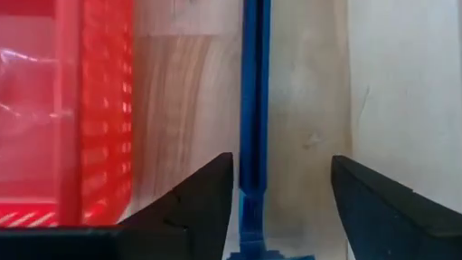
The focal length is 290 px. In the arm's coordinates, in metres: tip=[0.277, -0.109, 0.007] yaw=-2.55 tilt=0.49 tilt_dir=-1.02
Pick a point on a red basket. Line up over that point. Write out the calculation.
Red basket: pixel (100, 85)
Going straight down, the gripper lands at: (282, 166)
Gap right in the picture ≈ -0.048 m
Gap up in the picture ≈ 0.020 m
Picture right, in the arm's axes = (cos(yaw), sin(yaw)) = (cos(-2.55), sin(-2.55)) = (-0.830, -0.558)
Picture up, in the arm's axes = (-sin(yaw), cos(yaw)) = (0.558, -0.830)
Move = gap right * picture right + gap up * picture up = -0.048 * (-0.830, -0.558) + 0.020 * (0.558, -0.830) = (0.051, 0.010) m
Goal = tip + move = (0.277, -0.109) + (0.051, 0.010) = (0.328, -0.099) m
Length of the move = sqrt(0.051^2 + 0.010^2) = 0.052 m
Lined up to begin with (within 0.02 m)? 0.052 >= 0.02, so no
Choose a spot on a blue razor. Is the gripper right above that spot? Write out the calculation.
Blue razor: pixel (257, 67)
Going straight down, the gripper lands at: (282, 166)
Gap right in the picture ≈ -0.009 m
Gap up in the picture ≈ 0.036 m
Picture right, in the arm's axes = (cos(yaw), sin(yaw)) = (cos(-2.55), sin(-2.55)) = (-0.830, -0.558)
Picture up, in the arm's axes = (-sin(yaw), cos(yaw)) = (0.558, -0.830)
Move = gap right * picture right + gap up * picture up = -0.009 * (-0.830, -0.558) + 0.036 * (0.558, -0.830) = (0.028, -0.025) m
Goal = tip + move = (0.277, -0.109) + (0.028, -0.025) = (0.305, -0.134) m
Length of the move = sqrt(0.028^2 + (-0.025)^2) = 0.038 m
Lined up (within 0.02 m)? 0.038 >= 0.02, so no
